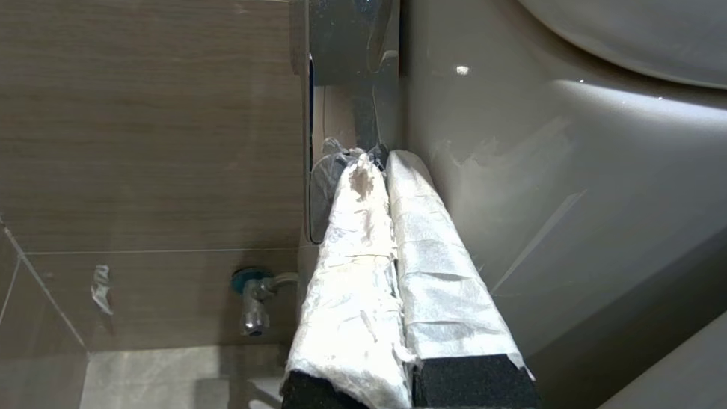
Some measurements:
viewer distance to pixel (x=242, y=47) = 0.354 m
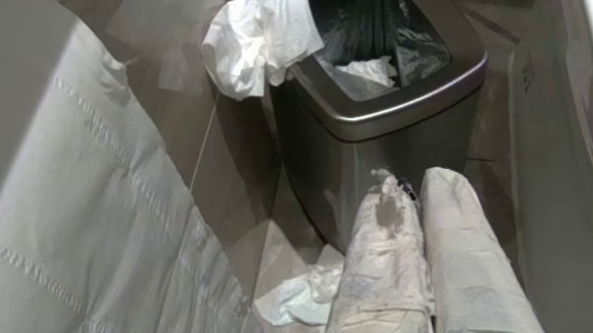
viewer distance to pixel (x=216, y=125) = 0.627 m
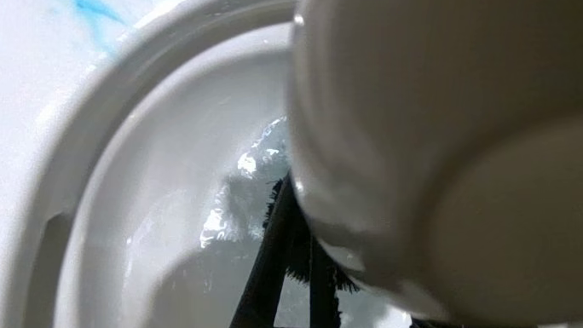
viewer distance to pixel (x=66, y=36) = 0.227 m
